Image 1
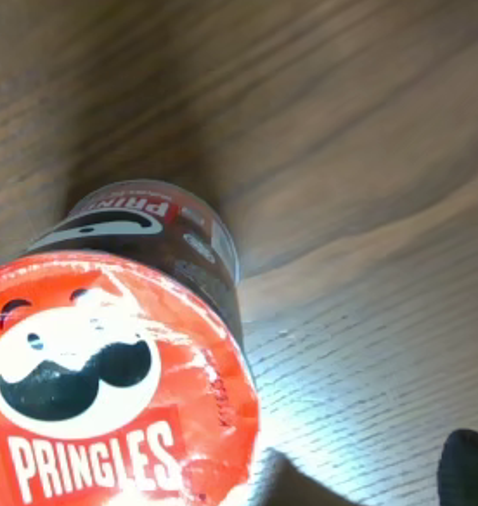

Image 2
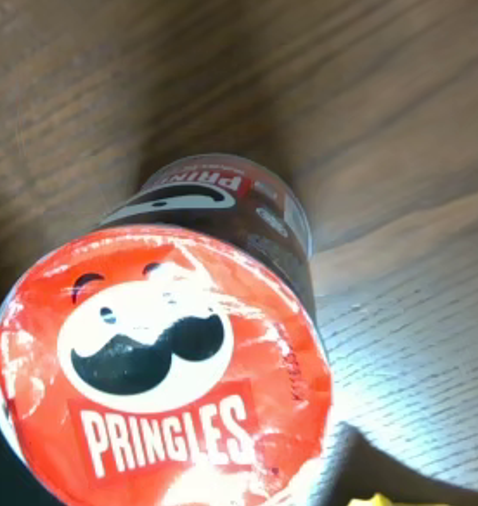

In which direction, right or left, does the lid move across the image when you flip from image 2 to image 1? left
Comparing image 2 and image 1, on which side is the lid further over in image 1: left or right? left
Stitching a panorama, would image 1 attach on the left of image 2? no
